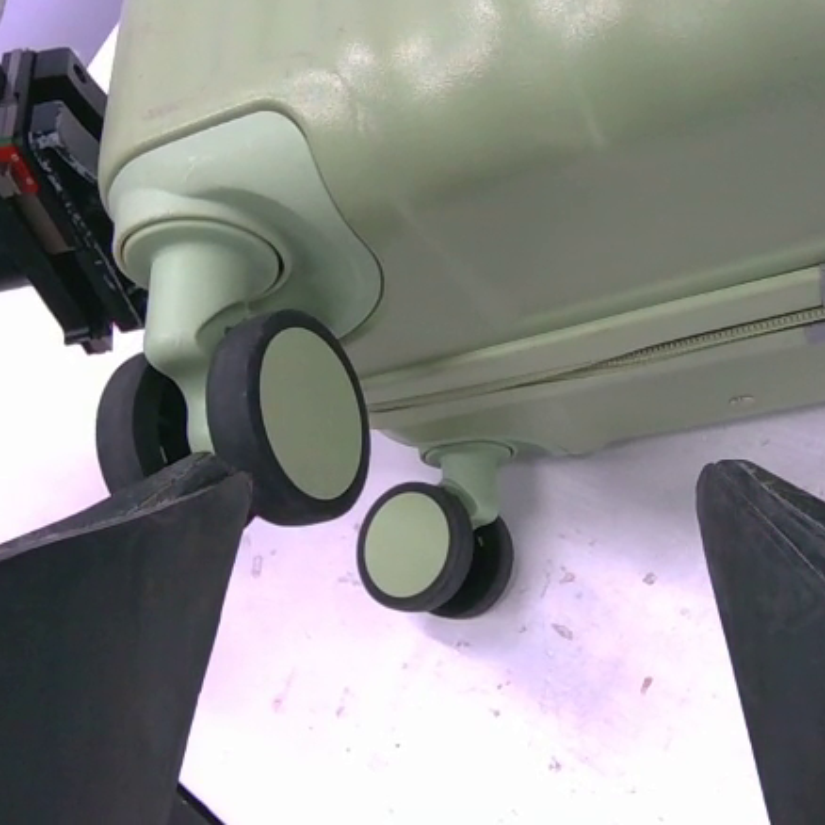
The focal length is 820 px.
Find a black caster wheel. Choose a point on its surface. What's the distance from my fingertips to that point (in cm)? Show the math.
Where the fingertips would meet: pixel (466, 472), depth ≈ 14.9 cm
Black caster wheel: pixel (432, 562), depth ≈ 33.8 cm
Ahead = object depth - fingertip depth = 33.8 - 14.9 = 18.9 cm
Right of the fingertips ≈ -1.8 cm
Down from the fingertips ≈ 6.0 cm
Straight-line distance = sqrt(ahead^2 + right^2 + down^2) = sqrt(18.9^2 + (-1.8)^2 + 6.0^2) = 19.9 cm
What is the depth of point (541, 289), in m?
0.221
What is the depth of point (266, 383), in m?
0.187
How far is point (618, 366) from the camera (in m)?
0.257
